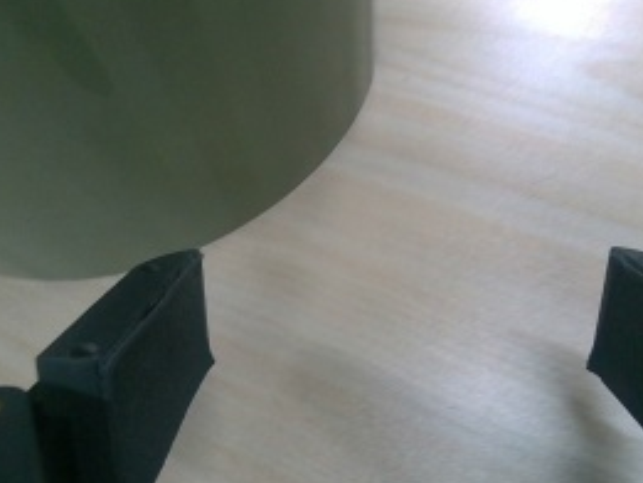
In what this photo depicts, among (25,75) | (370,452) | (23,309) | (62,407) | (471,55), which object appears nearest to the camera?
(62,407)

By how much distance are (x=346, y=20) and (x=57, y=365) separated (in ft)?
0.344

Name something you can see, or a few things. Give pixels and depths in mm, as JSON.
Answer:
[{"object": "bin wall", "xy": [77, 92], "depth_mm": 97}]

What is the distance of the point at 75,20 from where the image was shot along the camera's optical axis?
3.40 inches

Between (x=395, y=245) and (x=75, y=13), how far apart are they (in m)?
0.087

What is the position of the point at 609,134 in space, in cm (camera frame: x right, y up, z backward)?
(8.1, 3.0, -14.5)

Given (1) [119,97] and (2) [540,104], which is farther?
(2) [540,104]

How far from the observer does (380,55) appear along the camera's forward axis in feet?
0.579

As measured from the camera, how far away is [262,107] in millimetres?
123

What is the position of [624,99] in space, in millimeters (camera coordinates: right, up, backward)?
(88, 41, -151)

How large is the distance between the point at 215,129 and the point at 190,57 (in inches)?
0.77

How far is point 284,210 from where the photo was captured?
5.94 inches

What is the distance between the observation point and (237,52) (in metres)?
0.108

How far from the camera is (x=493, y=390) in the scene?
0.116m

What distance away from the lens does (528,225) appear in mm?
135

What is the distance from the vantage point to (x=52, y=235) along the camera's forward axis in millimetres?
130

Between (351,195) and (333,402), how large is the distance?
0.057 m

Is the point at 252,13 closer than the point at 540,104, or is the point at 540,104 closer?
the point at 252,13
